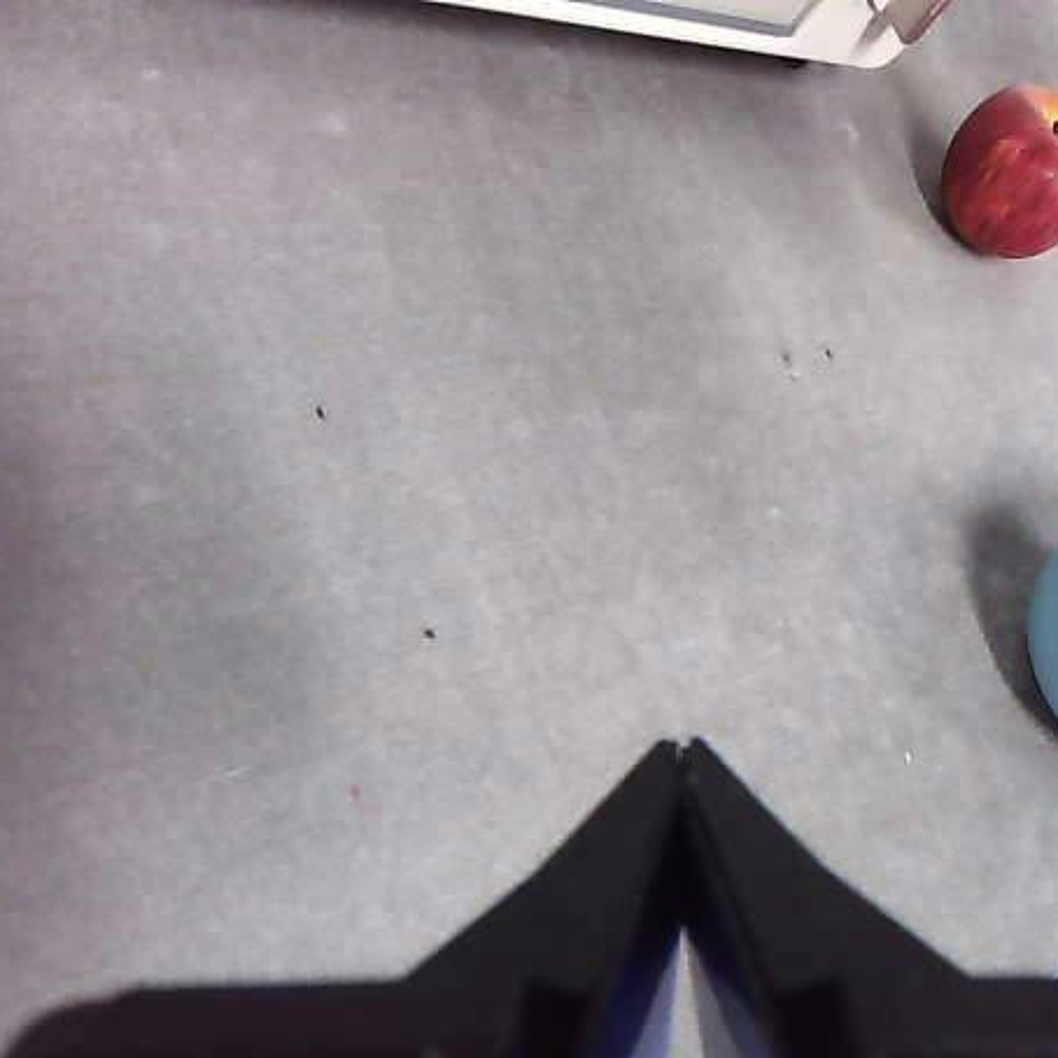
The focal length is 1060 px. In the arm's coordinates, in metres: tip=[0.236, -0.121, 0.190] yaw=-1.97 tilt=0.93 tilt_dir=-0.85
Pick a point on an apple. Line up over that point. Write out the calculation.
Apple: at (1026, 168)
Spot straight below the gripper: (319, 958)
Offset right in the image ≈ 0.254 m
Offset up in the image ≈ 0.340 m
Image right, in the arm's axes = (cos(yaw), sin(yaw)) = (cos(-1.97), sin(-1.97)) = (-0.389, -0.921)
Image up, in the arm's axes = (-sin(yaw), cos(yaw)) = (0.921, -0.389)
Move = offset right × image right + offset up × image up = 0.254 × (-0.389, -0.921) + 0.340 × (0.921, -0.389) = (0.214, -0.366) m
Goal = tip + move = (0.236, -0.121) + (0.214, -0.366) = (0.450, -0.487) m
Distance to move = √(0.214² + (-0.366)²) = 0.424 m
Lined up before the move (within 0.02 m)? 0.424 ≥ 0.02, so no
